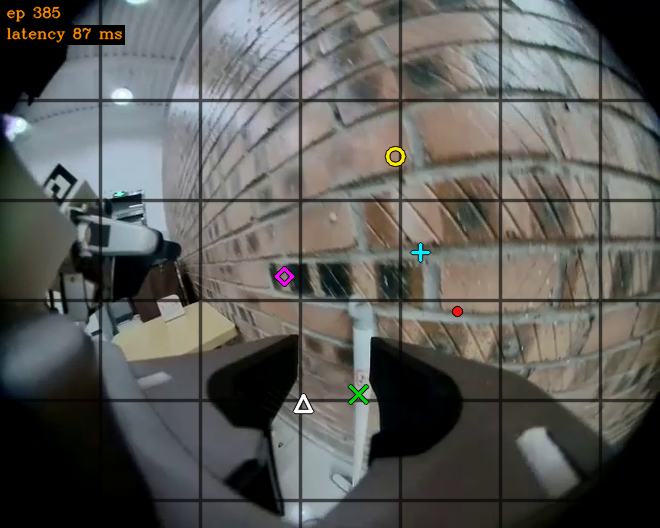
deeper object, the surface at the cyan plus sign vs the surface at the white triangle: the surface at the white triangle
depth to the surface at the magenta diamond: 0.235 meters
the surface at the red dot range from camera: 0.115 meters
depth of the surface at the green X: 0.166 meters
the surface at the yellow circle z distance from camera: 0.111 meters
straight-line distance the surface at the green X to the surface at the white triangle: 0.350 meters
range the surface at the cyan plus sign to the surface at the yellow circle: 0.085 meters
